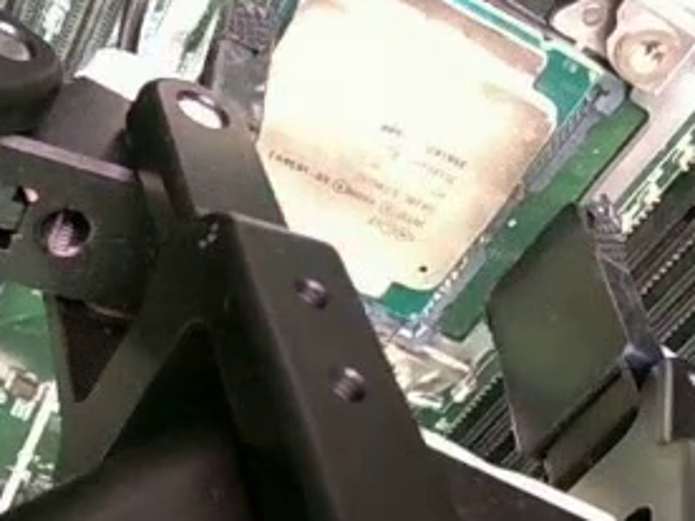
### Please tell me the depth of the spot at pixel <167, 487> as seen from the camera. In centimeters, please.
About 7 cm

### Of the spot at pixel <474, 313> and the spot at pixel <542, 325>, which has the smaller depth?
The spot at pixel <542, 325>

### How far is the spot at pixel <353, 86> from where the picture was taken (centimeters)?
About 15 cm

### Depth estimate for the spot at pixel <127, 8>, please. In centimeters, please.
About 15 cm

